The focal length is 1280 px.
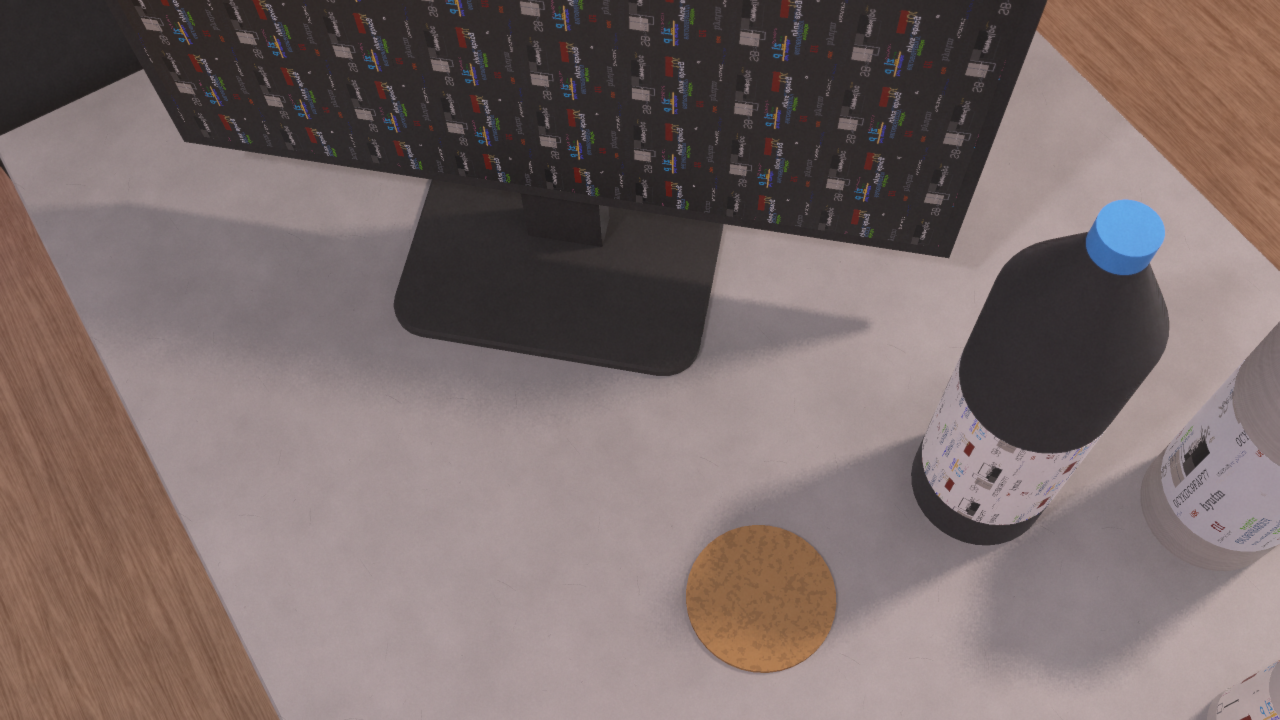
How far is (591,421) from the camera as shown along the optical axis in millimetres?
871

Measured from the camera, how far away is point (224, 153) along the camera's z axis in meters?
0.977

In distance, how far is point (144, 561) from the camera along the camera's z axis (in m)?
1.808

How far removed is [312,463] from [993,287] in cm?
46.6

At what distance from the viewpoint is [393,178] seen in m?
0.964

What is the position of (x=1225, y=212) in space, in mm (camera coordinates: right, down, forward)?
(932, -235, 2036)

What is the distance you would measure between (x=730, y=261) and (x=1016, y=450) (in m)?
0.297

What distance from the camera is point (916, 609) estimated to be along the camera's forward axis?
0.809 m

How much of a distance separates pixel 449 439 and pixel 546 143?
8.36 inches

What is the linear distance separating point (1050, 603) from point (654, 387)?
293mm

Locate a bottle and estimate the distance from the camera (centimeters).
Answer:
(1043, 375), 62.1 centimeters

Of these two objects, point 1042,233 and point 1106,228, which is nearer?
point 1106,228

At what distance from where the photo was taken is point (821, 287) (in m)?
0.915

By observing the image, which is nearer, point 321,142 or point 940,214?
point 940,214

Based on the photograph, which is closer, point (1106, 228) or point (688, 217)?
point (1106, 228)

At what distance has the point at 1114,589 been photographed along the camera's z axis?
812mm

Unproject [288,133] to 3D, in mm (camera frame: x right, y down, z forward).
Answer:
(-233, -150, 849)

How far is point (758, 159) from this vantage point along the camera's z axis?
0.775 meters
